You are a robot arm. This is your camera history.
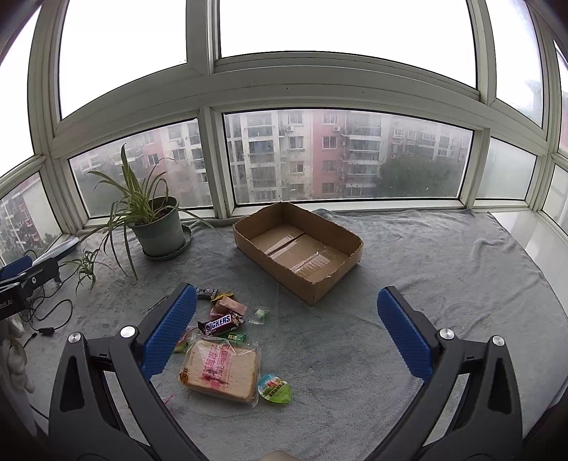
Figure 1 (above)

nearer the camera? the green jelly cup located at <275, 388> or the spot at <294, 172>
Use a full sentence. Comparing the green jelly cup located at <275, 388> with the spot at <294, 172>, the nearer to the camera is the green jelly cup located at <275, 388>.
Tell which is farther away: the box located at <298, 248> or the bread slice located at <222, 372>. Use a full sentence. Ranking the box located at <298, 248> and the bread slice located at <222, 372> by depth, the farther comes out as the box.
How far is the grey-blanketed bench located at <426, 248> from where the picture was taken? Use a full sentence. The grey-blanketed bench located at <426, 248> appears at a camera distance of 48.0 cm.
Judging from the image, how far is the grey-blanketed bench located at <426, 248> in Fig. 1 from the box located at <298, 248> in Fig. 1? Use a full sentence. A string stretched from the grey-blanketed bench located at <426, 248> in Fig. 1 to the box located at <298, 248> in Fig. 1 would measure 33.4 cm.
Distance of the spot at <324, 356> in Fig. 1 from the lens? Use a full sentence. The spot at <324, 356> in Fig. 1 appears at a camera distance of 29.3 cm.
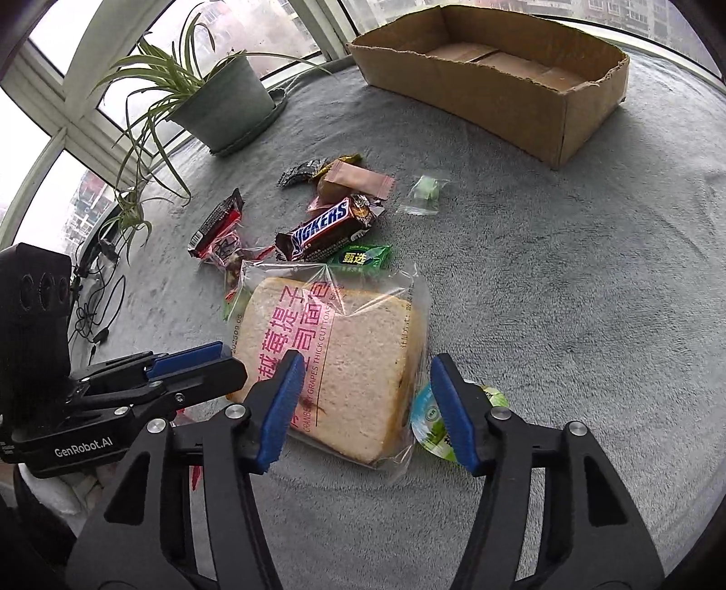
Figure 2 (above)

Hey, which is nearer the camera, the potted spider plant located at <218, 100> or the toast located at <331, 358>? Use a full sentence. Of the potted spider plant located at <218, 100> and the toast located at <331, 358>, the lower depth value goes to the toast.
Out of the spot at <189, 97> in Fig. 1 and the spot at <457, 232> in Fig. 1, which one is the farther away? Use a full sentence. Checking the spot at <189, 97> in Fig. 1 against the spot at <457, 232> in Fig. 1, the farther from the camera turns out to be the spot at <457, 232> in Fig. 1.
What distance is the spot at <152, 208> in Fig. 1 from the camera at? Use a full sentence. The image puts the spot at <152, 208> in Fig. 1 at a depth of 47.7 cm.
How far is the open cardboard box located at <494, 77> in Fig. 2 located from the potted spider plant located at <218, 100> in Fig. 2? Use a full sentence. The 3D distance between the open cardboard box located at <494, 77> in Fig. 2 and the potted spider plant located at <218, 100> in Fig. 2 comes to 31.8 cm.
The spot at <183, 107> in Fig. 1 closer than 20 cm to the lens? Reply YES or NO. NO.
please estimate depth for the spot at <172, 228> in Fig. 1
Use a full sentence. The z-distance from the camera to the spot at <172, 228> in Fig. 1 is 48.1 cm.
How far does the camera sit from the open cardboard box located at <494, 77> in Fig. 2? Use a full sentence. Seen from the camera, the open cardboard box located at <494, 77> in Fig. 2 lies at a depth of 12.2 cm.
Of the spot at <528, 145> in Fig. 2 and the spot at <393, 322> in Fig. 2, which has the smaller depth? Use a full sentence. Out of the spot at <528, 145> in Fig. 2 and the spot at <393, 322> in Fig. 2, closest to the camera is the spot at <393, 322> in Fig. 2.
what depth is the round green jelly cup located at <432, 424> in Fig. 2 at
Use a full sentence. In camera coordinates, the round green jelly cup located at <432, 424> in Fig. 2 has a depth of 10.8 cm.
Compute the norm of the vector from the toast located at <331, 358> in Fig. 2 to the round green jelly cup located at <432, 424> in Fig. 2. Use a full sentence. The 3D distance between the toast located at <331, 358> in Fig. 2 and the round green jelly cup located at <432, 424> in Fig. 2 comes to 5.4 cm.
